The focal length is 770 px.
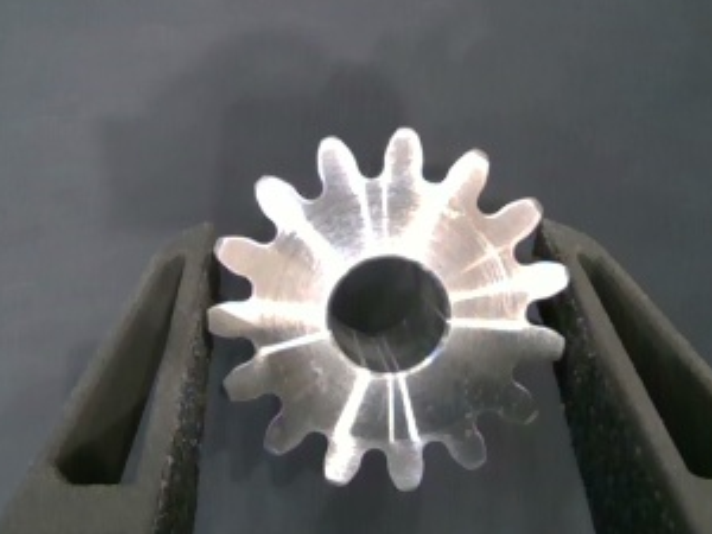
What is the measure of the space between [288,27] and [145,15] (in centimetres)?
2.8

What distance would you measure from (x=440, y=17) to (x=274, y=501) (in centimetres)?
10.9

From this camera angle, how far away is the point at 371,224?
101 mm

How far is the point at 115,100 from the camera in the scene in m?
0.152

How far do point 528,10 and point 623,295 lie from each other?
0.078m

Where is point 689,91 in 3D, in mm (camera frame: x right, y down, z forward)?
(68, -36, 163)

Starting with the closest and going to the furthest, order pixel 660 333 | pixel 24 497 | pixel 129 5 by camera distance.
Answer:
1. pixel 24 497
2. pixel 660 333
3. pixel 129 5

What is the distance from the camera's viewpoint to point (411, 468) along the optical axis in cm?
10.5

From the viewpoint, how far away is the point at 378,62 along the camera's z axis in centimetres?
15.6

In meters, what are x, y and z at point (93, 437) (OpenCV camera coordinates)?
(-0.028, 0.018, 0.081)

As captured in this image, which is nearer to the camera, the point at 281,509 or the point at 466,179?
the point at 466,179

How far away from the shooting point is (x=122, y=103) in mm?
152

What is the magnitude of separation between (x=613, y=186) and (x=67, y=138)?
113mm

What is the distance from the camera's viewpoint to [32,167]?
0.500ft

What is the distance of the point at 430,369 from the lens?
0.333 ft

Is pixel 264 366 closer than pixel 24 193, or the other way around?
pixel 264 366

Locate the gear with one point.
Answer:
(388,319)

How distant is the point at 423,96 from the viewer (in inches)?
6.21
